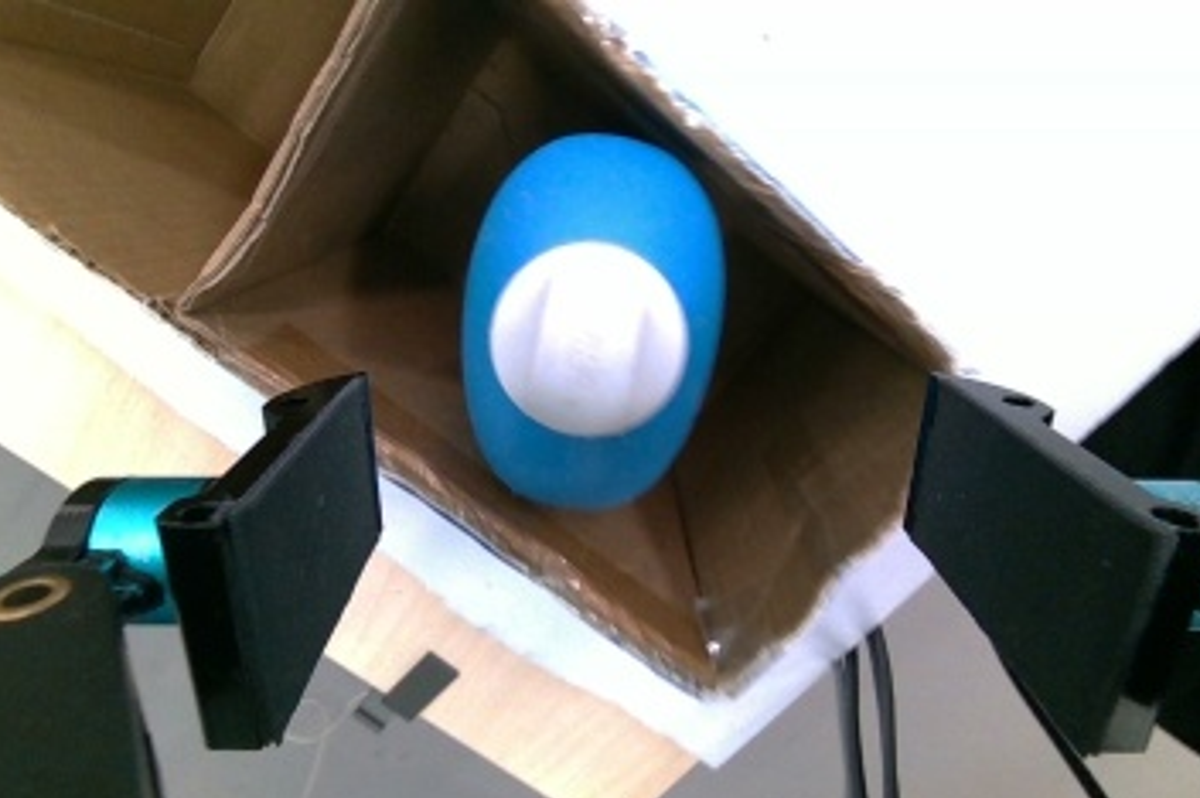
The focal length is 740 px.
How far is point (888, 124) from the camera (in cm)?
29.0
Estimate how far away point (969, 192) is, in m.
0.297
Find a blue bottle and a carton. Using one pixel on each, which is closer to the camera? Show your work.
Blue bottle: at (598, 264), depth ~ 11.2 cm
Carton: at (172, 127), depth ~ 24.3 cm
Comparison: 11.2 < 24.3
Closer to the camera: blue bottle
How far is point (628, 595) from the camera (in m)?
0.182
